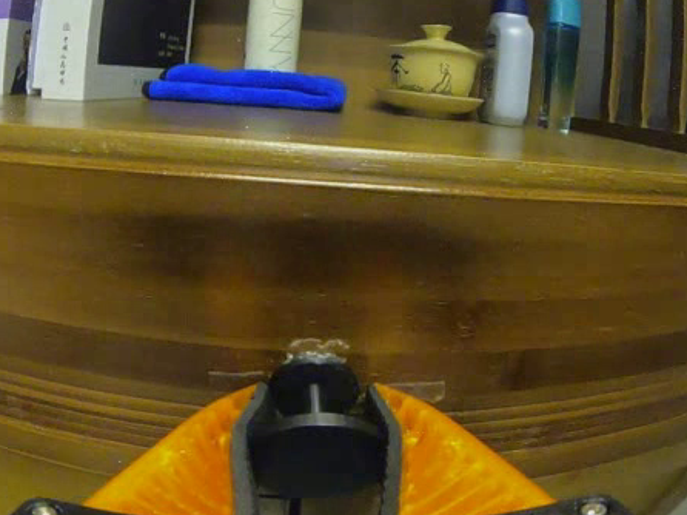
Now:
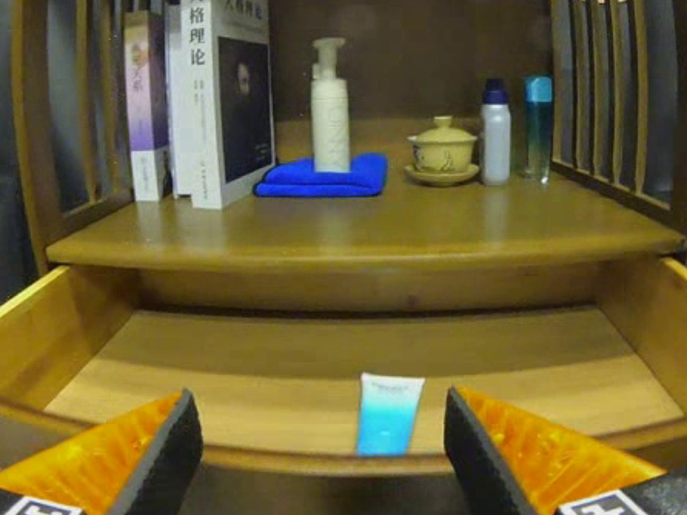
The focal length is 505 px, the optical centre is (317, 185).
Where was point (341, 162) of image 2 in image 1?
[283, 64]
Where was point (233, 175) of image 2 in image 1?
[114, 57]
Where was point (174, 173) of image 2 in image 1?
[32, 51]
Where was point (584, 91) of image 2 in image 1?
[626, 28]
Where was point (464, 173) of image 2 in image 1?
[463, 100]
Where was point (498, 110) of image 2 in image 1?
[515, 20]
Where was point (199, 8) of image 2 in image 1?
out of view
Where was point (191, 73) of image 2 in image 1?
out of view
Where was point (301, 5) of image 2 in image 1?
out of view
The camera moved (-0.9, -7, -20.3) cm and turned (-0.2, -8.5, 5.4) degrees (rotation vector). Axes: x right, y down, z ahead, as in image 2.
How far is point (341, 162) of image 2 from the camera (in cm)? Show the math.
Match in image 1: (283, 64)
Lens distortion: too large to triangulate
Estimated depth ≈ 58.3 cm
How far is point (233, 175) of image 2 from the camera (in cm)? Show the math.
Match in image 1: (114, 57)
Lens distortion: too large to triangulate
Estimated depth ≈ 52.5 cm
